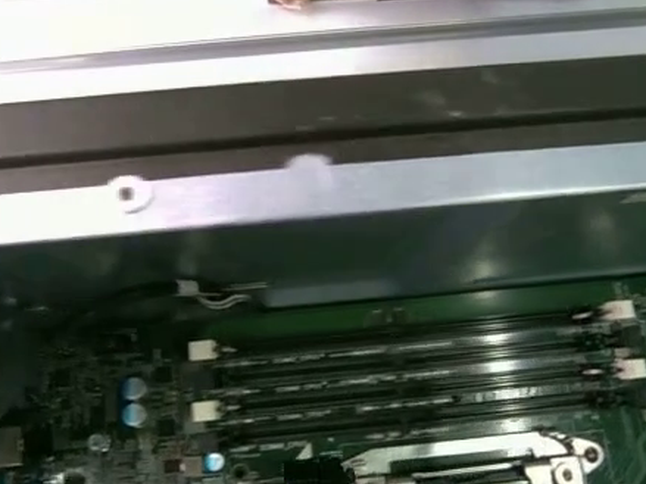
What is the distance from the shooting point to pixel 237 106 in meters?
0.07

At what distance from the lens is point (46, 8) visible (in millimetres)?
263

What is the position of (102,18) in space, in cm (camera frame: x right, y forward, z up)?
(-10.2, 26.5, 10.3)

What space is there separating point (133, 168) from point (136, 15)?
0.22 metres

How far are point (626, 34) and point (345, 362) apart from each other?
207 mm

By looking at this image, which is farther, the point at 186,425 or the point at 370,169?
the point at 186,425

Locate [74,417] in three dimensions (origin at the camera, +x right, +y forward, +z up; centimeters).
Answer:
(-9.0, 20.2, -6.3)

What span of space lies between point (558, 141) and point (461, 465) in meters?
0.16

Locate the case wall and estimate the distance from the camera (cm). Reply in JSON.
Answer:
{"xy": [256, 194], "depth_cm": 7.4}

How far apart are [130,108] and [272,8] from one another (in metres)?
0.22

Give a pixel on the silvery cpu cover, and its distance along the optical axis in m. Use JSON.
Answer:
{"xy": [548, 465], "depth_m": 0.207}

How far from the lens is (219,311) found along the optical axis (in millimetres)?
212

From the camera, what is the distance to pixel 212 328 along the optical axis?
21.4 cm

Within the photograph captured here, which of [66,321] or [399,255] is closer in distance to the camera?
[399,255]

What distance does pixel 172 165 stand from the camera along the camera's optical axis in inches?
2.91

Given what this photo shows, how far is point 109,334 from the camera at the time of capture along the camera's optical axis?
0.21 metres

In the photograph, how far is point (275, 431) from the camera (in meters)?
0.21

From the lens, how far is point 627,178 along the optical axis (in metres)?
0.08
